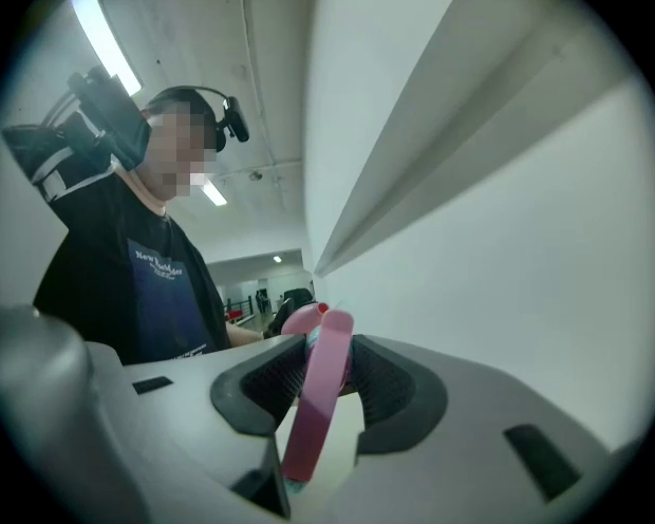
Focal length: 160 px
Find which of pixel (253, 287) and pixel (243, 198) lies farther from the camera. Pixel (253, 287) is the more distant one.
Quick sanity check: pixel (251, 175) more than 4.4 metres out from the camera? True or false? false
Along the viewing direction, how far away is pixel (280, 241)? 3.65 metres, roughly.
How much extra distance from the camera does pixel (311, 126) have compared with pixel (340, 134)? 0.55 metres behind.
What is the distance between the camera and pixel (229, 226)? Maybe 3.57 metres.
